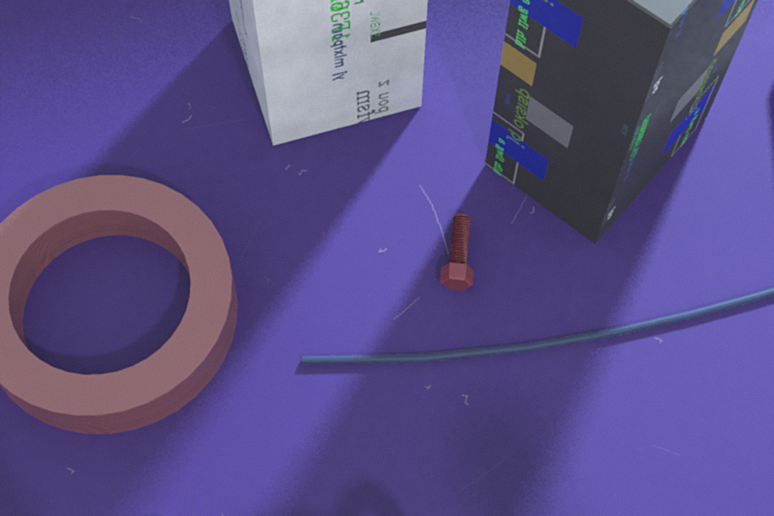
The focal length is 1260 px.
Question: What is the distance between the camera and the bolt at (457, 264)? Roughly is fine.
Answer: 546 millimetres

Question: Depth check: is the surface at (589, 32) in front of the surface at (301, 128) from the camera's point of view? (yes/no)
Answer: yes

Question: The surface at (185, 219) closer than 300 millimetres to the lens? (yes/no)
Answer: no

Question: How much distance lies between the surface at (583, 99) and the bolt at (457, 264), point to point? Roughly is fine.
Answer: 99 millimetres

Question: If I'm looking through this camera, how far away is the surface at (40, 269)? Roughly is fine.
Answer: 555 millimetres

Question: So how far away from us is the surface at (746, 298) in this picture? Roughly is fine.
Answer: 550 millimetres

